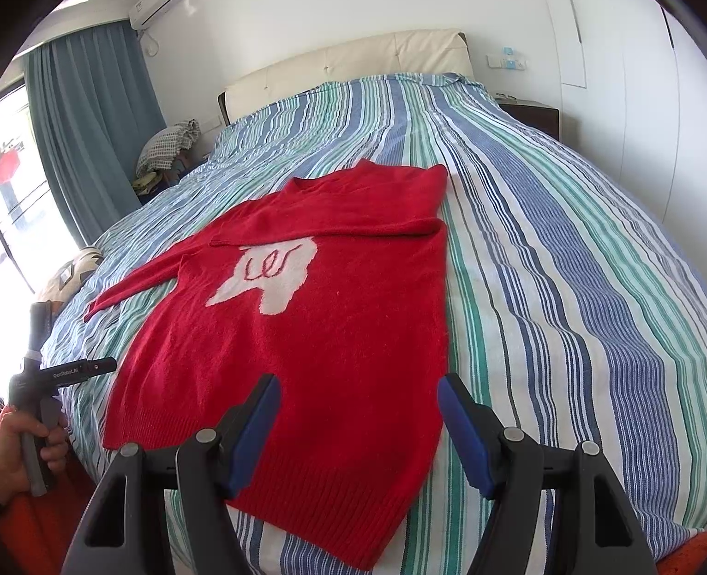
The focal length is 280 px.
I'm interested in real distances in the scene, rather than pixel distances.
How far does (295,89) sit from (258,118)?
0.289m

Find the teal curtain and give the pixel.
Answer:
[90,125]

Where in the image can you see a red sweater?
(308, 337)

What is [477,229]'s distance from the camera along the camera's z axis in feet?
0.889

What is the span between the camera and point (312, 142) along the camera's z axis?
0.976 meters

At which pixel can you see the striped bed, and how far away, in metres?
[560, 273], 0.196 metres

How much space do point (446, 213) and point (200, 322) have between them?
0.292 meters

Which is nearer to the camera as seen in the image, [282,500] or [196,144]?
[282,500]

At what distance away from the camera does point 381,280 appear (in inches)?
9.27

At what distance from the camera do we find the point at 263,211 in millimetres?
401

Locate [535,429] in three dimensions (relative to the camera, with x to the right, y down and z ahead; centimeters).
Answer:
(10.2, 7.8, 12.0)

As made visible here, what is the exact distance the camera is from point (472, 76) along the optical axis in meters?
1.179

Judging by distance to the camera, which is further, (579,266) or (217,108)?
(217,108)

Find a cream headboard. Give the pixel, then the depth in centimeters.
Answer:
(345,64), 127.1 centimeters

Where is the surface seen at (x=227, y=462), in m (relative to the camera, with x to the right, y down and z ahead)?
(-0.035, 0.047, 0.061)

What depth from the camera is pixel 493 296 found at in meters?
0.200

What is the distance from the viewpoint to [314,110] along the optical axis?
127.3cm

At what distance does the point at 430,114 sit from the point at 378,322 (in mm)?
998

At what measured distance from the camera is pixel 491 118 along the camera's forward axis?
2.213ft

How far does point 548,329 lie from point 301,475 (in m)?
0.187

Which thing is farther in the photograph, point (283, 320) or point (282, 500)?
point (283, 320)

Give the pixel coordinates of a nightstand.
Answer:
(534, 115)
